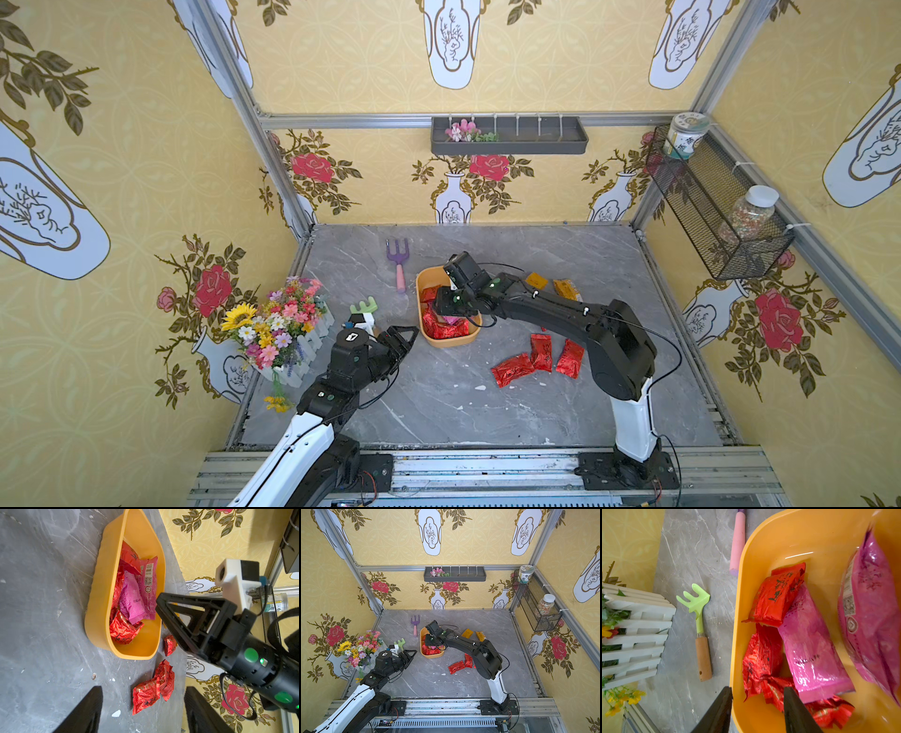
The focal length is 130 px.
> What left-right and up-down translation of the end effector aligns it with the storage box near 98,601, leaving depth alone?
To point right at the storage box near 98,601, I need to shift 6.1 cm left and 2.2 cm up.
> How far ahead along the tool axis is the storage box near 98,601 from the TCP?
In the pointing direction, the distance still to close between the jaws and the storage box near 98,601 is 11.7 cm.
